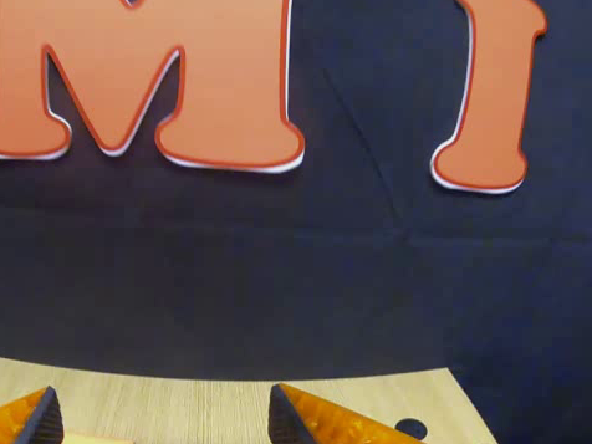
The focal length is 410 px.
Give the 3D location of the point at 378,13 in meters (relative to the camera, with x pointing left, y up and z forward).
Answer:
(-0.106, 0.238, 0.361)

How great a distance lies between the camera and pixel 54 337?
0.478 meters

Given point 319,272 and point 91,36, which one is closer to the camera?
point 91,36

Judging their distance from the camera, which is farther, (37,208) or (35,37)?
(37,208)

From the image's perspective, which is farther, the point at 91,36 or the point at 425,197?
the point at 425,197

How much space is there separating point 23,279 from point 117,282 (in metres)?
0.134

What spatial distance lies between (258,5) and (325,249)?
0.311m

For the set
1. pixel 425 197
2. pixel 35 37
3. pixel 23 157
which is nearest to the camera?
pixel 35 37

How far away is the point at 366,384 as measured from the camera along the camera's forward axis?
0.603m

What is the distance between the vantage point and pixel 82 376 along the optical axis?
1.657 ft

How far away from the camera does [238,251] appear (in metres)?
0.460

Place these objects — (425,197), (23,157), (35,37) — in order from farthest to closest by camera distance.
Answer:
(425,197)
(23,157)
(35,37)

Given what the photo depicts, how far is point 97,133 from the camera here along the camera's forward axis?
0.361 metres

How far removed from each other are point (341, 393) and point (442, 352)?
0.192 metres

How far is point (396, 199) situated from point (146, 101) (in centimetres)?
30.0

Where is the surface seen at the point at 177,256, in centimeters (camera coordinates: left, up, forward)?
(13.8, -4.7, 44.9)

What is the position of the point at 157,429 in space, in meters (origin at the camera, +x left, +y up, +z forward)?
(0.160, -0.316, 0.441)

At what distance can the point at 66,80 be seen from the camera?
0.327m

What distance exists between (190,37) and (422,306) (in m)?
0.486

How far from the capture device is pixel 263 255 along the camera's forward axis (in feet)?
1.531

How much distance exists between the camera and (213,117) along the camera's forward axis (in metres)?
0.378

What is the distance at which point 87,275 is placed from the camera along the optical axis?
1.444 feet

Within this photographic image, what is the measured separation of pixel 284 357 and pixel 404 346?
0.644ft
